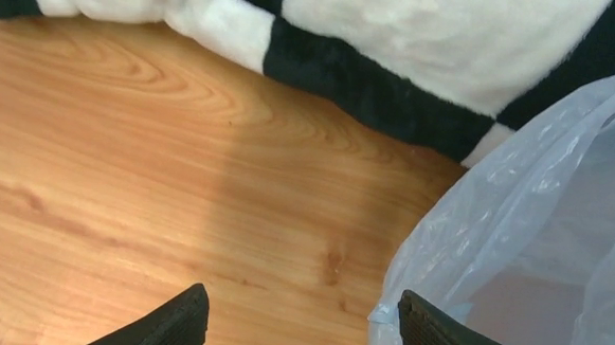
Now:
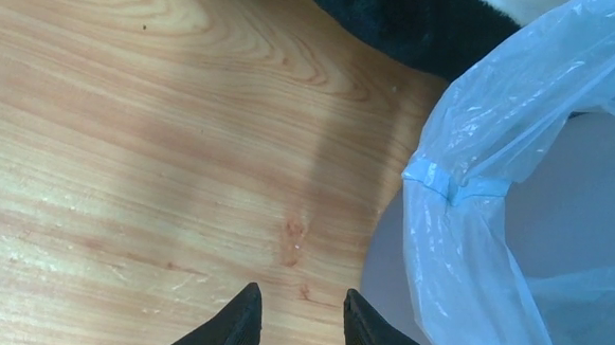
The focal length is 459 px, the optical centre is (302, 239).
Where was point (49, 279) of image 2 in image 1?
[167, 289]
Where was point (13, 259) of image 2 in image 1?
[146, 275]
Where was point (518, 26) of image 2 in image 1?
[475, 113]
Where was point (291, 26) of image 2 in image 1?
[331, 113]
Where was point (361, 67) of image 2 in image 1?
[385, 137]
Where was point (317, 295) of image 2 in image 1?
[352, 308]
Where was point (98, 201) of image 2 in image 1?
[199, 238]
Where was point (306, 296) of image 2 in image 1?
[343, 308]
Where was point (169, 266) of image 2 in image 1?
[244, 282]
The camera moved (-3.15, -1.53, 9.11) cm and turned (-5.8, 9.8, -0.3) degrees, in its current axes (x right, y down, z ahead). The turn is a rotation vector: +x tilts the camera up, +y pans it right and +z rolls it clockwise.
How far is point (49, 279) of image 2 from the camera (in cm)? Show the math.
Same point in image 1: (167, 289)
Lens distortion: small
Corrected for the turn = (167, 289) rotated by (5.8, -9.8, 0.3) degrees = (77, 243)
Disparity in y = 243 - 279 = -36 px
Pixels from centre = 243 - 239 = 4 px
Depth = (focal length × move down - pixels from centre × move ahead) / disparity = (459 × (-1.53) - 4 × 9.11) / (-36) = (-702.27 - 36.44) / (-36) = -738.71 / (-36) = 20.5 cm
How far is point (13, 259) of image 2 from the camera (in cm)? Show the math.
Same point in image 1: (146, 275)
Lens distortion: small
Corrected for the turn = (146, 275) rotated by (5.8, -9.8, 0.3) degrees = (53, 228)
Disparity in x = 53 - 13 = 40 px
Pixels from centre = 53 - 302 = -249 px
Depth = (focal length × move right - pixels from centre × move ahead) / disparity = (459 × (-3.15) - (-249) × 9.11) / 40 = (-1445.85 - (-2268.39)) / 40 = 822.54 / 40 = 20.6 cm
